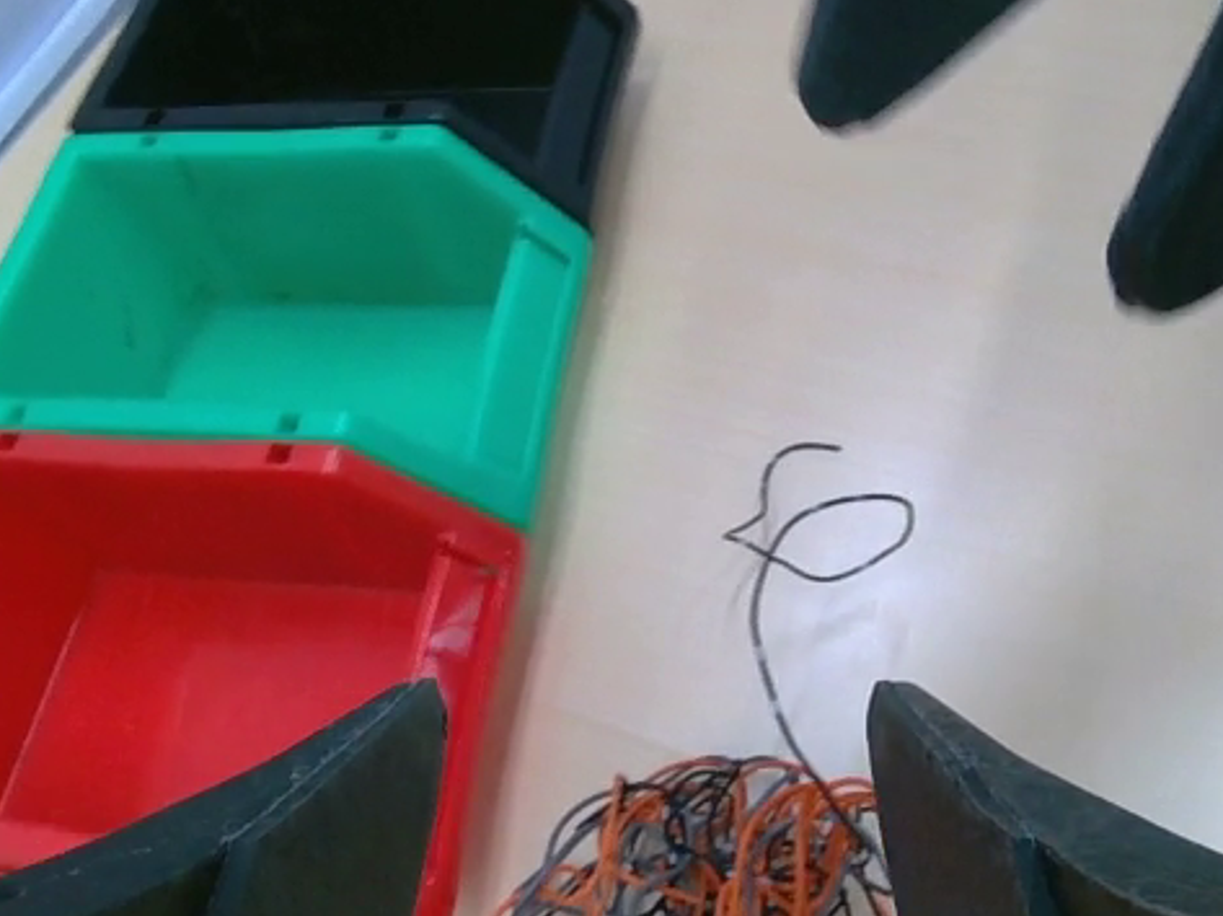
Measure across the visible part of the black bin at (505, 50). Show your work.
Real size ≈ 18.0 cm
Edges: (137, 8), (615, 94)
Size in pixels = √((615 − 137)² + (94 − 8)²) = 486 px
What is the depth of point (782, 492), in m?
0.34
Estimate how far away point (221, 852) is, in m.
0.08
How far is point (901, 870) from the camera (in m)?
0.13
